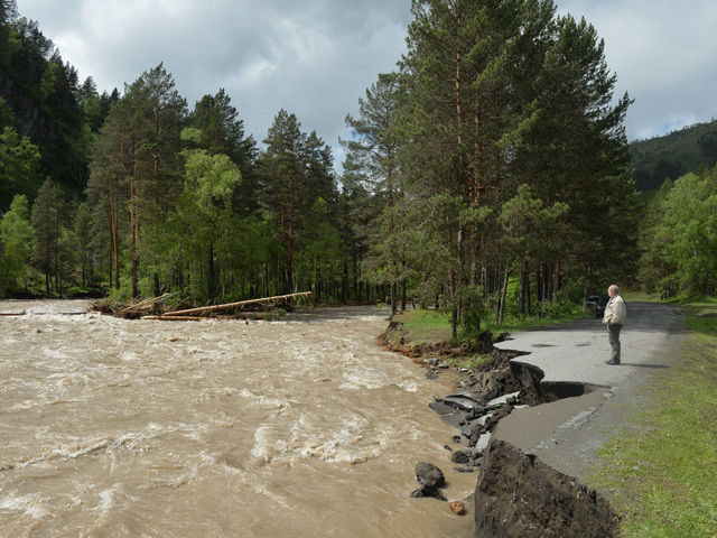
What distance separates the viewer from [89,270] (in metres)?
68.1

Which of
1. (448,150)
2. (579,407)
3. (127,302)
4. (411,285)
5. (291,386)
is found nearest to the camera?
(579,407)

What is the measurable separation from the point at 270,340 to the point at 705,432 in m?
17.0

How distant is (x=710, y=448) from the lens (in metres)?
4.55

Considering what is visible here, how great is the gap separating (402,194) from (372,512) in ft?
74.5

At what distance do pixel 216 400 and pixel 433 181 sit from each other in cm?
1146

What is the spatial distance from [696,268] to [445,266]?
43.6 metres

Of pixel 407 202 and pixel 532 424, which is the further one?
pixel 407 202

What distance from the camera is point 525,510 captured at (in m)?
4.04

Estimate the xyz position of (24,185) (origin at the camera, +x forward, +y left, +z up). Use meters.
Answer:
(77.75, 69.05, 17.23)

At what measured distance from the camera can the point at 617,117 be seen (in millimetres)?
24453

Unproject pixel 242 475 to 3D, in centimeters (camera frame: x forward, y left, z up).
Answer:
(591, 182, -325)

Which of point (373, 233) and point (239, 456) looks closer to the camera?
point (239, 456)

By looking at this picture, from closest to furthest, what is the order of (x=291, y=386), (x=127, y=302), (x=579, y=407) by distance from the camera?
(x=579, y=407), (x=291, y=386), (x=127, y=302)

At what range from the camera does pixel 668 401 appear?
6.31 meters

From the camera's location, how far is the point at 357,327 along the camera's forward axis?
25297mm

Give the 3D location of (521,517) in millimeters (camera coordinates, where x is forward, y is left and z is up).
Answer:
(4027, -1743, -2654)

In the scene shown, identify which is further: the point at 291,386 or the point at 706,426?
the point at 291,386

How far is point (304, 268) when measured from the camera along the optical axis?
48.0 meters

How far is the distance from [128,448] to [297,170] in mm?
31938

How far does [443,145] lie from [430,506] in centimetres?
1338

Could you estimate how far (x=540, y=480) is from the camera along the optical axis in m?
4.12

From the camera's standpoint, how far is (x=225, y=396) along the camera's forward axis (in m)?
9.85
